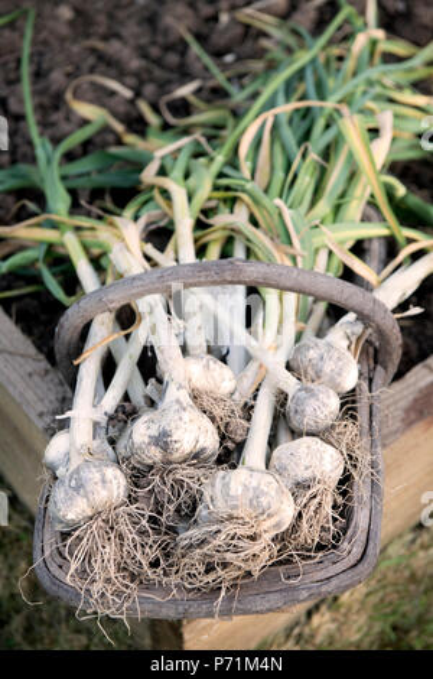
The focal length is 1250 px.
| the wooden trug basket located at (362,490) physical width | 25 cm |
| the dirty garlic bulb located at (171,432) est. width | 7 cm |
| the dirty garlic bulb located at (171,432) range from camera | 85 cm |
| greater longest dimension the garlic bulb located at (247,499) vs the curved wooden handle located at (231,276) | the curved wooden handle |
